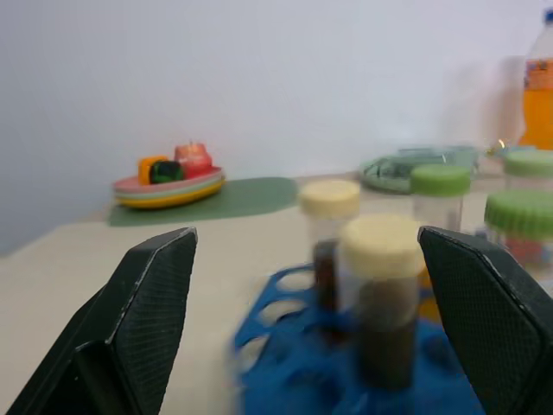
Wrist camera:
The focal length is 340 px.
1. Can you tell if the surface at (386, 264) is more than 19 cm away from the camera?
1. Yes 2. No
2
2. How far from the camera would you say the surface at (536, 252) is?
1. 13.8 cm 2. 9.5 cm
1
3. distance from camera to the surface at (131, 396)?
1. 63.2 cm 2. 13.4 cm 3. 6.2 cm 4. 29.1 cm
3
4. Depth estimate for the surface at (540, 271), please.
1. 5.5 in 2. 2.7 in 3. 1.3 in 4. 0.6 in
1
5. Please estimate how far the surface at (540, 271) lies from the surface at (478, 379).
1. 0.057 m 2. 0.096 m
2
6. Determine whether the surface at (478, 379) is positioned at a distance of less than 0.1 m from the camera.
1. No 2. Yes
2
